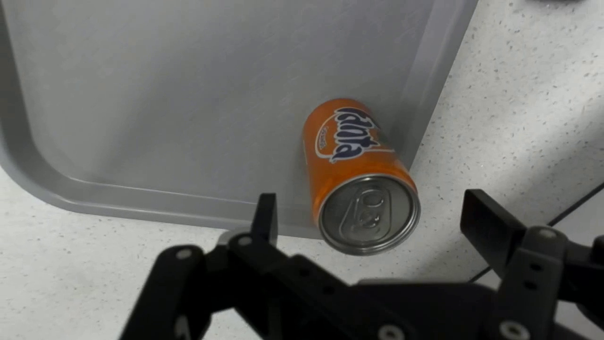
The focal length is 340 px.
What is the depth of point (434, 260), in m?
0.352
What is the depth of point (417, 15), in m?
0.227
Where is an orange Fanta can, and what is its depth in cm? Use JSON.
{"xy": [341, 160], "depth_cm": 18.1}
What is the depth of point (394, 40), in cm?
23.5
